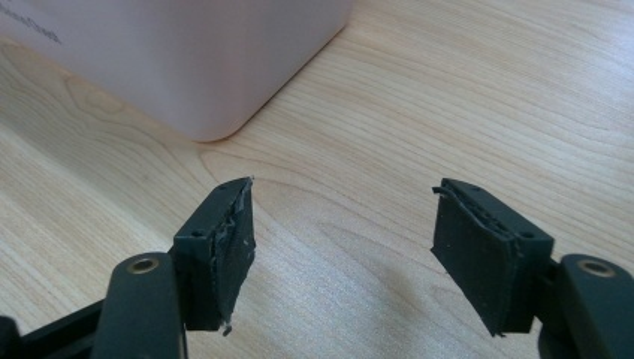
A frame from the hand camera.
[request] Next, the distance between the surface at [192, 118] and the surface at [88, 202]. (Unit: inches)
[reply] 2.3 in
[request] Next, the distance between the surface at [99, 50] and the surface at [153, 228]. (Unit: inches)
[reply] 3.2 in
[request] Next, the distance between the surface at [367, 298] and the surface at [513, 111]. (Unit: inches)
[reply] 5.2 in
[request] what is distance of the surface at [367, 298] to the camera
(Unit: inches)
[reply] 4.8 in
[request] Is the surface at [88, 202] at less than 2 in from the camera?
[reply] No
[request] If you measured from the camera, would the surface at [513, 111] or the surface at [192, 118] be closer?
[reply] The surface at [192, 118]
